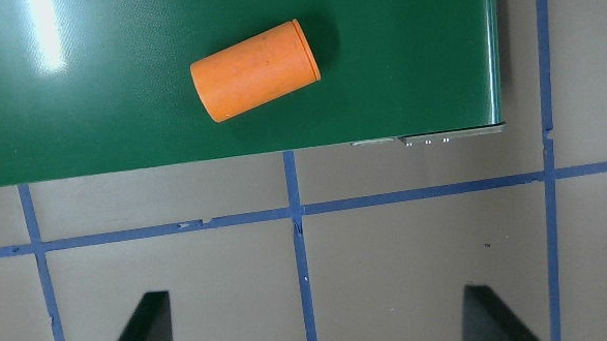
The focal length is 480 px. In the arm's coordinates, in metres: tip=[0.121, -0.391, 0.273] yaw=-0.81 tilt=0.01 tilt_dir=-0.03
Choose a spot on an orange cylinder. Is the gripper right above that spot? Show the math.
Orange cylinder: pixel (270, 64)
Spot straight below the gripper: (290, 156)
Error right in the image ≈ -0.015 m
Error up in the image ≈ 0.082 m
Image right, in the arm's axes = (cos(yaw), sin(yaw)) = (cos(-0.81), sin(-0.81)) = (0.689, -0.724)
Image up, in the arm's axes = (-sin(yaw), cos(yaw)) = (0.724, 0.689)
Move = error right * image right + error up * image up = -0.015 * (0.689, -0.724) + 0.082 * (0.724, 0.689) = (0.049, 0.067) m
Goal = tip + move = (0.121, -0.391) + (0.049, 0.067) = (0.170, -0.324) m
Length of the move = sqrt(0.049^2 + 0.067^2) = 0.083 m
Lined up (within 0.02 m)? 0.083 >= 0.02, so no
